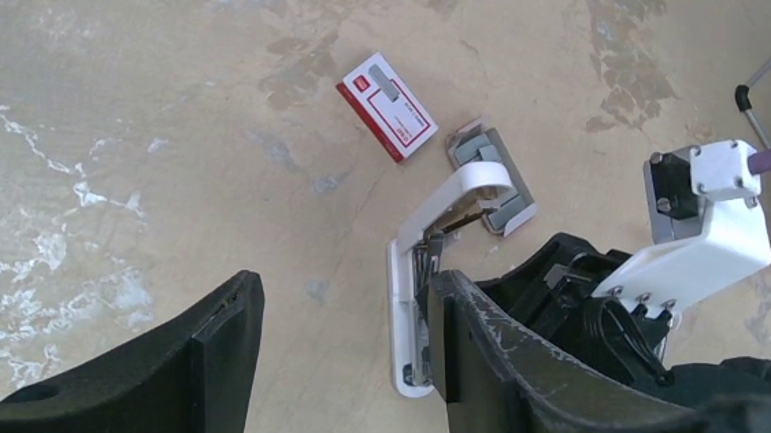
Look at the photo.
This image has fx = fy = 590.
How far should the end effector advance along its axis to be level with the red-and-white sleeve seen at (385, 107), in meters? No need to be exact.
Estimated 0.23 meters.
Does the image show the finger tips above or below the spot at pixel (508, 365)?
In the image, the finger tips are above the spot at pixel (508, 365).
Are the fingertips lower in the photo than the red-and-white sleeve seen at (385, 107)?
Yes.
